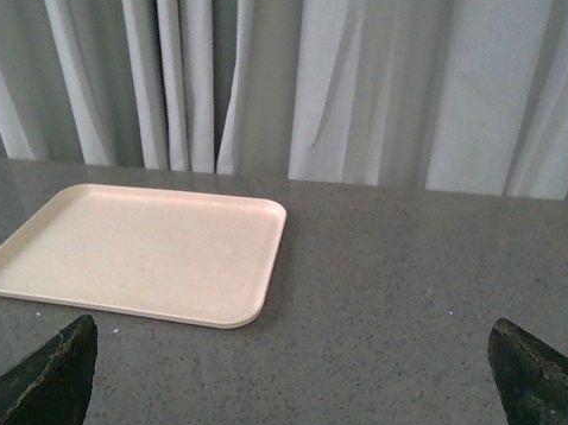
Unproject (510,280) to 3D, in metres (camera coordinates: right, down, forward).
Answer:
(0.234, 0.071, 0.501)

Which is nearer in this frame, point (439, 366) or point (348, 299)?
point (439, 366)

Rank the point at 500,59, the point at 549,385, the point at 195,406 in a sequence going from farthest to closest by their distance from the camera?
the point at 500,59 → the point at 195,406 → the point at 549,385

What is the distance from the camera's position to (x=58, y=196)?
61.1cm

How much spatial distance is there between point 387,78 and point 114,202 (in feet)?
1.26

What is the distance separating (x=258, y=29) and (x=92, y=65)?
24.4 centimetres

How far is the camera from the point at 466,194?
667 mm

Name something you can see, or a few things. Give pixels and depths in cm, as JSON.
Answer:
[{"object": "plate", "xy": [143, 251], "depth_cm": 53.0}]

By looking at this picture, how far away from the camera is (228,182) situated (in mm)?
685

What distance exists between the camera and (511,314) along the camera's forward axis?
45.5cm

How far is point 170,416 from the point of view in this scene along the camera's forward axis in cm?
34.7

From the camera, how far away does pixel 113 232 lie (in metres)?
0.56

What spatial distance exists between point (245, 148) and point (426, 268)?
30.7 cm

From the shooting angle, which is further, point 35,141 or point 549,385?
point 35,141

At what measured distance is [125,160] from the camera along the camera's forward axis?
2.419 ft

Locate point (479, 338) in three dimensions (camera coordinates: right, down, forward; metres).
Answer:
(0.173, 0.113, 0.426)

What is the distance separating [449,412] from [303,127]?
392 mm

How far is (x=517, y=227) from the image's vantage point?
594 mm
